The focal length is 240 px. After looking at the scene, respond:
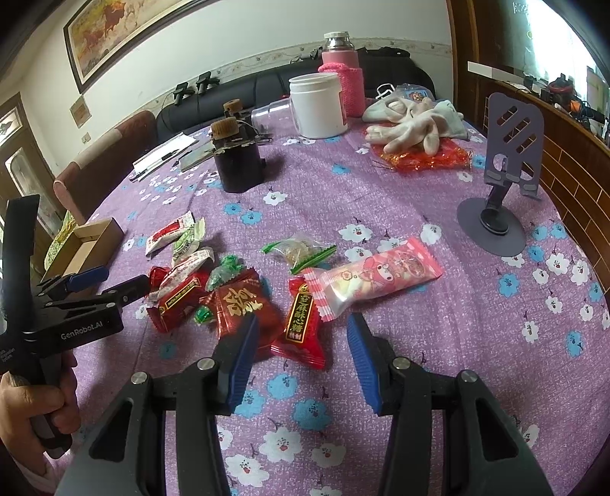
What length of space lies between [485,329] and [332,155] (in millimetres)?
267

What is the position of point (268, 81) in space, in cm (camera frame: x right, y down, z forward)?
(-20.3, -102.5, 107.8)

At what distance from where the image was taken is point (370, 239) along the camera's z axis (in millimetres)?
191

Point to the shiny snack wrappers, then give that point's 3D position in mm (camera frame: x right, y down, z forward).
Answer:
[244,305], at (-38, 32, 147)

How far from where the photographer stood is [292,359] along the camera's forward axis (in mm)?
134

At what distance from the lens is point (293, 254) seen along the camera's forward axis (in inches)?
6.77

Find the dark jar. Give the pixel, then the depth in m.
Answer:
(238, 164), 0.253 m

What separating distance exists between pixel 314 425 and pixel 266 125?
16.83 inches

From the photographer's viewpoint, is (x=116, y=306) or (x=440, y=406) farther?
(x=116, y=306)

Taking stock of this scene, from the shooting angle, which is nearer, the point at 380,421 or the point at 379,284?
the point at 380,421

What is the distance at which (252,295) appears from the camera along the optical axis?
0.154 meters

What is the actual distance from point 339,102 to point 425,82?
1203mm

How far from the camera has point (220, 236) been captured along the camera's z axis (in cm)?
23.1

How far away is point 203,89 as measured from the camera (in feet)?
3.723

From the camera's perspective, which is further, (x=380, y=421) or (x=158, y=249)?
(x=158, y=249)

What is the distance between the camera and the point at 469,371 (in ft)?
0.212

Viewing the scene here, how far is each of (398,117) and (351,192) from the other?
20.6cm

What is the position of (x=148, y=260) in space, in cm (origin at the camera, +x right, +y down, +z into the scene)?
(-18.5, 0.4, 23.6)

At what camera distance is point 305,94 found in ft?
0.956
